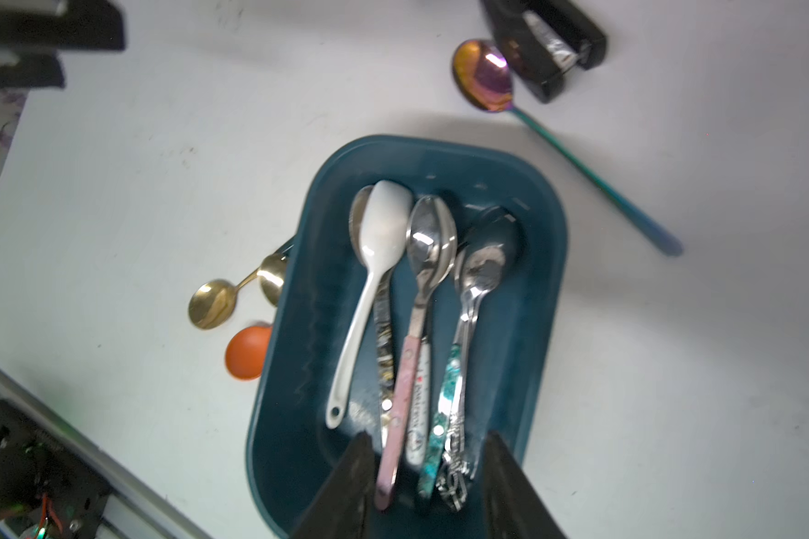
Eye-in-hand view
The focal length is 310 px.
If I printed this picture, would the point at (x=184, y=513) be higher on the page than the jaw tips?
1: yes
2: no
2
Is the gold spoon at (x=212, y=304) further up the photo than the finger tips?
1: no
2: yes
2
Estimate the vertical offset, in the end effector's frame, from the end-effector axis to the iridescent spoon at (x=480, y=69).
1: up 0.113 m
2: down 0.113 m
1
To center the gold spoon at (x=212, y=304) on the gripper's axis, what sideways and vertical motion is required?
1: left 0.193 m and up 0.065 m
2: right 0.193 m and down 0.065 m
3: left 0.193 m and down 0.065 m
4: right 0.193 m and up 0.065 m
3
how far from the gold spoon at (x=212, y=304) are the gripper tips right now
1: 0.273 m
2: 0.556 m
1
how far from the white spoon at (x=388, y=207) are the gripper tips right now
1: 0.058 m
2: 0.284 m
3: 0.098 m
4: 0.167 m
4
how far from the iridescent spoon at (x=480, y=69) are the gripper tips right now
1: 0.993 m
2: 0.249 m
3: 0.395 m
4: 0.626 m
2
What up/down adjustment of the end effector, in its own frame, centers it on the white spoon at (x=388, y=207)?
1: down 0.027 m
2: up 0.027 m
2
